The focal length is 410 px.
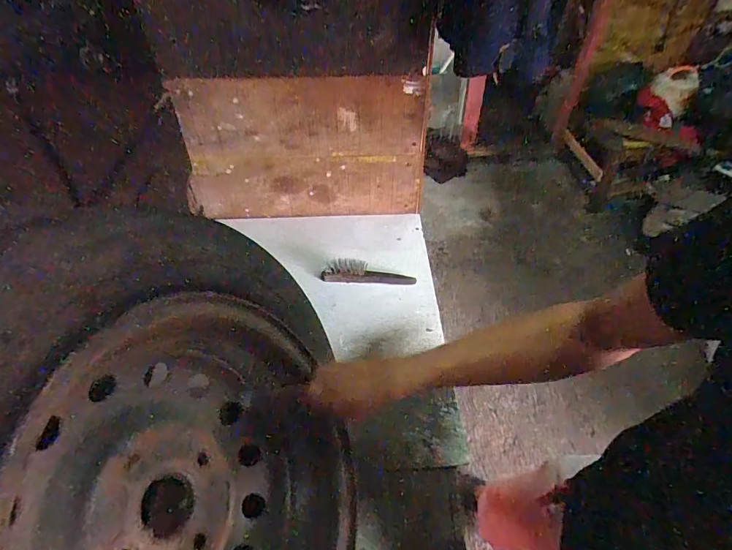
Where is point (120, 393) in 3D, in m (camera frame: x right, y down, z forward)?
(-0.260, 0.125, 0.432)

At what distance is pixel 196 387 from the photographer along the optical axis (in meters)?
0.505

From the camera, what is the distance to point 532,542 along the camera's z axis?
0.717 m

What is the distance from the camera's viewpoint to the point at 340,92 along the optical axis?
82.8cm

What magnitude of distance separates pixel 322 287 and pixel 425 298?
22.5 centimetres

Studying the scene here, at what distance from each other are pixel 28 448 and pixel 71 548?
0.308 feet

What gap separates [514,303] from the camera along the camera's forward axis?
5.560ft

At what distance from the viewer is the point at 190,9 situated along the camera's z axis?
722mm

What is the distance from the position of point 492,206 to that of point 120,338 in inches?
78.84

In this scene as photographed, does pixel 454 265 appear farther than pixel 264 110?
Yes

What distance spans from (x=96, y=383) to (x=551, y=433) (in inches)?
52.08

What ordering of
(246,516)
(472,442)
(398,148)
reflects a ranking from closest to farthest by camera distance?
(246,516) < (398,148) < (472,442)

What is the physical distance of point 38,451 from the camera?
1.178 feet

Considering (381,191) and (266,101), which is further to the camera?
(381,191)

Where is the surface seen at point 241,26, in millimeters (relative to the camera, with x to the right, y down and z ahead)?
(-218, -435, 715)

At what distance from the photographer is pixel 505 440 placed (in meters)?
1.329

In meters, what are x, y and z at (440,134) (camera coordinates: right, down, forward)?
(0.372, -0.706, 2.045)

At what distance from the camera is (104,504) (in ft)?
1.235

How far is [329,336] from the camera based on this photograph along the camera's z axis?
80.0 centimetres

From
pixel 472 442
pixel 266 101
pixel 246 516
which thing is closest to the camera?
pixel 246 516

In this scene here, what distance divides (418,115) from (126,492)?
813 mm

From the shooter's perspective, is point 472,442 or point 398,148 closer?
point 398,148

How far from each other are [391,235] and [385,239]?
0.070 feet
